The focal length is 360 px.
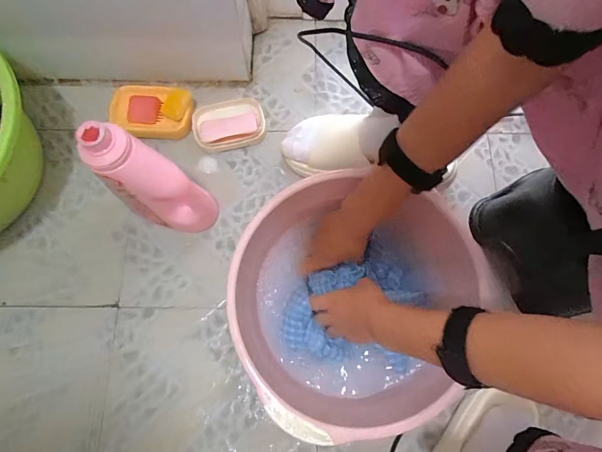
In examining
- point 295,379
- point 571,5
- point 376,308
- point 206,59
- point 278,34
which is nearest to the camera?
point 571,5

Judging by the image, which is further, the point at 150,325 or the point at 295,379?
the point at 150,325

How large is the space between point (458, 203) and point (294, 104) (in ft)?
1.087

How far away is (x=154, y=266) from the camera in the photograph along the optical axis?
55.4 centimetres

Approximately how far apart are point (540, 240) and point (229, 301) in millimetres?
423

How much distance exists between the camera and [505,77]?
10.73 inches

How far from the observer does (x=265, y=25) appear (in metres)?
0.664

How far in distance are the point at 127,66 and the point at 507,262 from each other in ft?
2.266

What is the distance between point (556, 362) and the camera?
0.723ft

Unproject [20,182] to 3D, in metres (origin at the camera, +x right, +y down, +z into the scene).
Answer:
(-0.401, -0.062, 0.514)

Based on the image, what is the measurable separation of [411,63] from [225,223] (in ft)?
1.147

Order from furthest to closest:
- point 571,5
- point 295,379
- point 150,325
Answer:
point 150,325 > point 295,379 > point 571,5

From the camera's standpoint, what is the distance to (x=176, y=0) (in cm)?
50.5

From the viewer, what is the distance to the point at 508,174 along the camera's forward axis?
2.016 feet

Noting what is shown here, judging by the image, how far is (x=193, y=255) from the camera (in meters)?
0.563

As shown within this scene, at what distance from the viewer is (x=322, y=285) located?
0.504m

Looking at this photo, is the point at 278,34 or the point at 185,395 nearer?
the point at 185,395

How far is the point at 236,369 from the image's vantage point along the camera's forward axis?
0.518m

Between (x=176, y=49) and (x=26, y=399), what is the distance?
1.858ft

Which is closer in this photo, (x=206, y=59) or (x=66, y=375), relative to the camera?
(x=66, y=375)

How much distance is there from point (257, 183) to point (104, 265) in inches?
10.65

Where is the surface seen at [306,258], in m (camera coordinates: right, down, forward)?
(0.008, 0.046, 0.509)

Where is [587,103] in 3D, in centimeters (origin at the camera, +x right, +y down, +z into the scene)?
(25.2, -10.7, 31.5)
